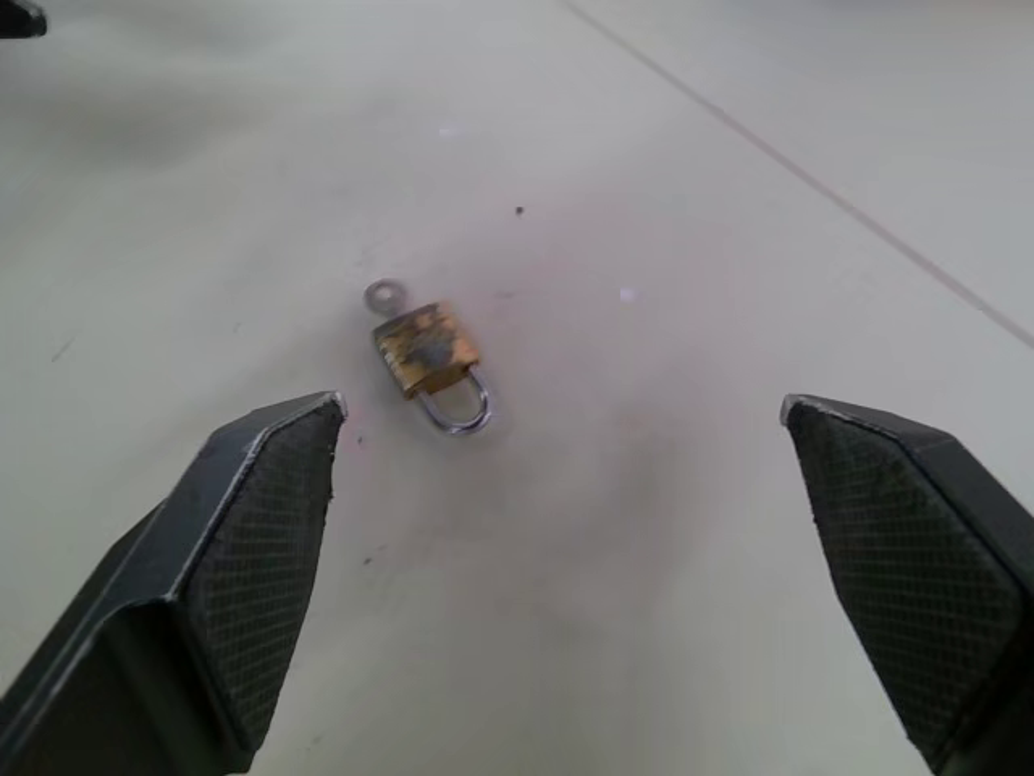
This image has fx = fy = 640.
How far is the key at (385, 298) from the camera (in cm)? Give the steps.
Physical size ≈ 1.4 cm
Endpoints: (364, 298), (406, 298)
Size in pixels = 406 - 364 = 42 px
Distance from the camera = focal length · physical size / size in pixels = 640 · 1.4 / 42 = 21.3 cm
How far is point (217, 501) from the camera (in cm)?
6.5
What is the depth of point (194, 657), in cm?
5.8
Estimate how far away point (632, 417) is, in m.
0.18
